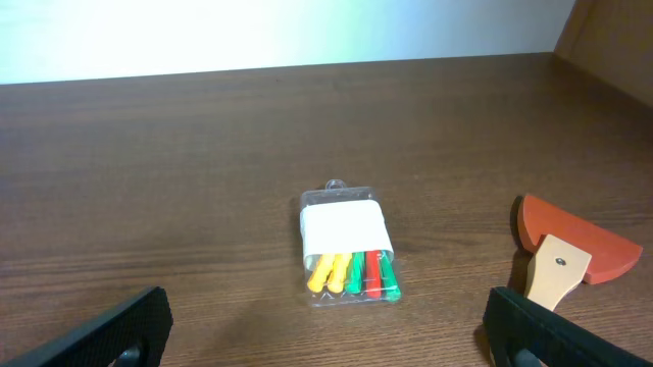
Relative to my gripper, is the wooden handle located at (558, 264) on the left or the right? I'd say right.
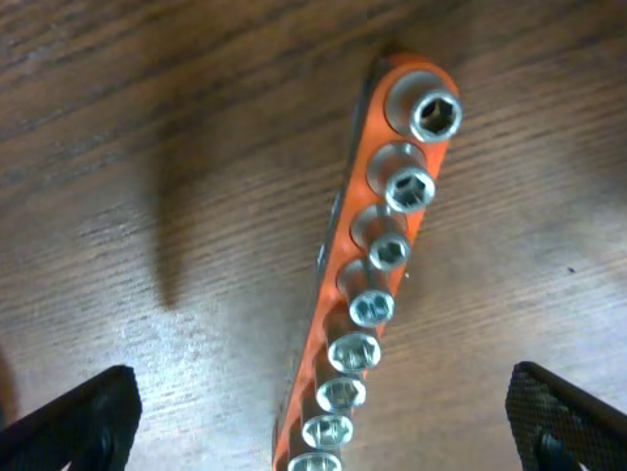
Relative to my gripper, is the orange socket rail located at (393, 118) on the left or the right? I'd say right.
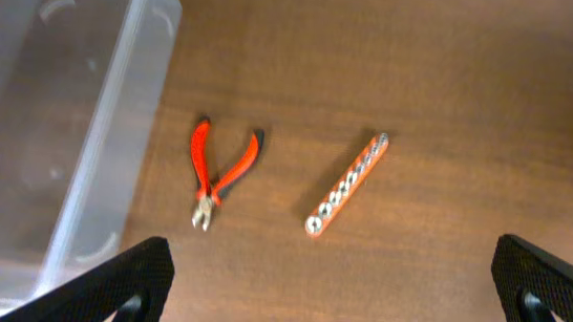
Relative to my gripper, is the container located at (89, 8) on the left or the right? I'd say left.
